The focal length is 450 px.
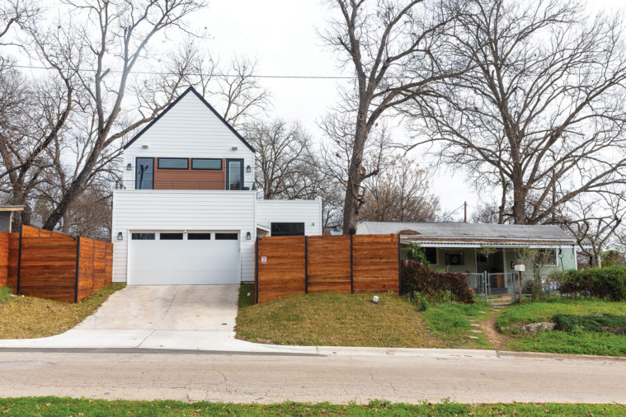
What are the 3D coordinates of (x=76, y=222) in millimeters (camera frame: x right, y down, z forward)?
(-20222, 1233, 38656)

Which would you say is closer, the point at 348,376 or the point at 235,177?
the point at 348,376

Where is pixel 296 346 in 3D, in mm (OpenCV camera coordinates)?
(-392, 3287, 10766)

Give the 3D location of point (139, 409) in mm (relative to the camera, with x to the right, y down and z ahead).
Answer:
(-2077, 2408, 5426)

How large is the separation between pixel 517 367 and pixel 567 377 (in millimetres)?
992

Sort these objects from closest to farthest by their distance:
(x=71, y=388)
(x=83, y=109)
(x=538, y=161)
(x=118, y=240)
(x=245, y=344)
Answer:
(x=71, y=388), (x=245, y=344), (x=118, y=240), (x=83, y=109), (x=538, y=161)

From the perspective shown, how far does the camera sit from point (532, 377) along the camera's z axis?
8.18m

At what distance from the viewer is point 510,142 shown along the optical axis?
93.4 feet

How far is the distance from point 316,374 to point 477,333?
5802 millimetres

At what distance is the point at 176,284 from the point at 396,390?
1371cm

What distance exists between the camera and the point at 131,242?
18906mm

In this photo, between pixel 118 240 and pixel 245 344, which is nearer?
pixel 245 344

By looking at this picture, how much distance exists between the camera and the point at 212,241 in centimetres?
1933

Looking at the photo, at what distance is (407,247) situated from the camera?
55.6 feet

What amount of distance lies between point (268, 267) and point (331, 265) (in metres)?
2.14

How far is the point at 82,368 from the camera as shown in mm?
7758

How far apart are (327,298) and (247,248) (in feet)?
20.4

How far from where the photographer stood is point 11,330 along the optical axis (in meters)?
10.9

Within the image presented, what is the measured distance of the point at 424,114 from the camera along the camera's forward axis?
20219 mm

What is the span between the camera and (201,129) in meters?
21.4

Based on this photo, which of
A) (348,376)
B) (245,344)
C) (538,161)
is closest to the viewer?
(348,376)

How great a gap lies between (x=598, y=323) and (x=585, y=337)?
2.99 ft

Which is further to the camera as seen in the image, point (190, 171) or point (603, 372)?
point (190, 171)
